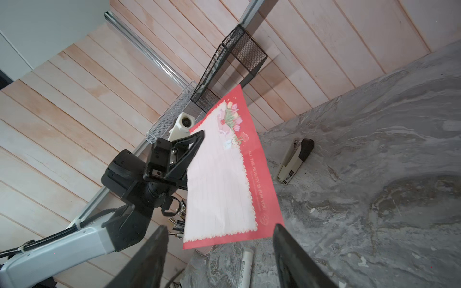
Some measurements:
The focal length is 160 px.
If this photo were printed and then turned round through a half circle, which side would the stapler at 300,149 be on, left or right? Format: JSON -> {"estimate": "left"}
If the gripper's lateral error is its position minus the white glue stick at 247,260's, with rightward positive in the camera view, is that error positive or negative? Format: JSON -> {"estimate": "negative"}
